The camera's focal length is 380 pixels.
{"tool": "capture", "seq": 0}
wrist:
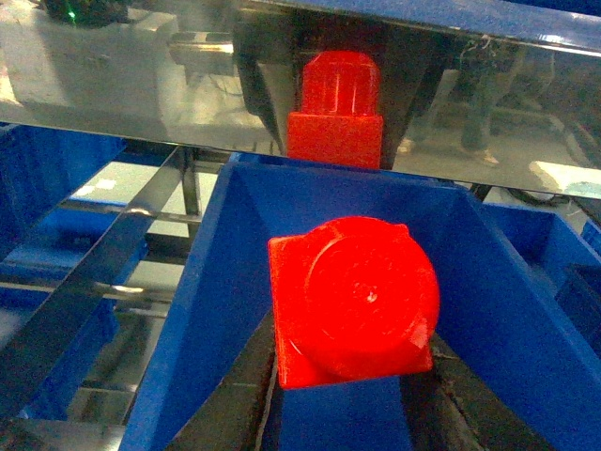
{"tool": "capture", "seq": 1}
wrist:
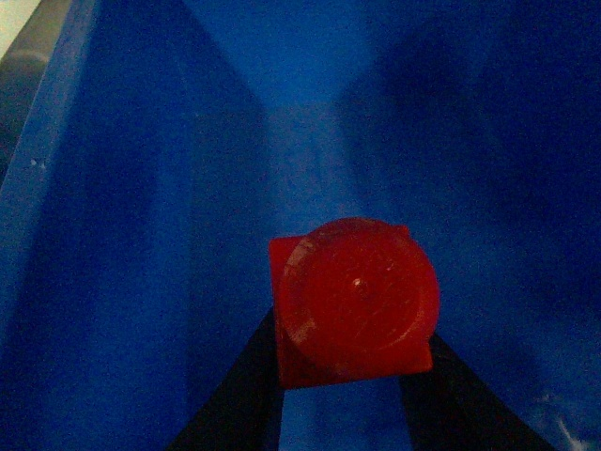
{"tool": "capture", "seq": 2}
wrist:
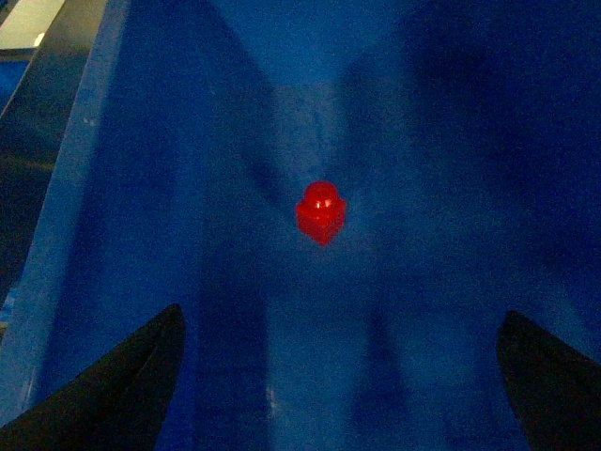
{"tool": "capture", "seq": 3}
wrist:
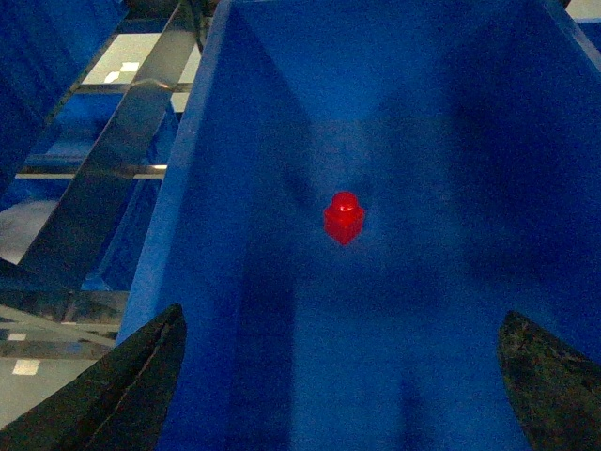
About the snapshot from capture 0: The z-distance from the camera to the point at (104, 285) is 22.0 in.
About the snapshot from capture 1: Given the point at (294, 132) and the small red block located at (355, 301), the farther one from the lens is the point at (294, 132).
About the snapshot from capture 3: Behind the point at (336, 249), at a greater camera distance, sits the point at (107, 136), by 3.1 in.
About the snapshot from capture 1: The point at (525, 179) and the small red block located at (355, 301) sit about 13.4 in from each other.
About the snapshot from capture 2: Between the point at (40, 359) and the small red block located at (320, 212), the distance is 8.2 in.
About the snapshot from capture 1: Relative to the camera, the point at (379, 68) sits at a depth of 14.8 in.
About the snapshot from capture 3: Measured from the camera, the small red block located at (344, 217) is 15.2 in away.
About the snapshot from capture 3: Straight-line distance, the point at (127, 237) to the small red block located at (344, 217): 22.5 in.
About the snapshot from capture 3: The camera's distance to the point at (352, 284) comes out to 15.5 in.
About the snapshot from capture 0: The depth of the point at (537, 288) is 14.5 in.
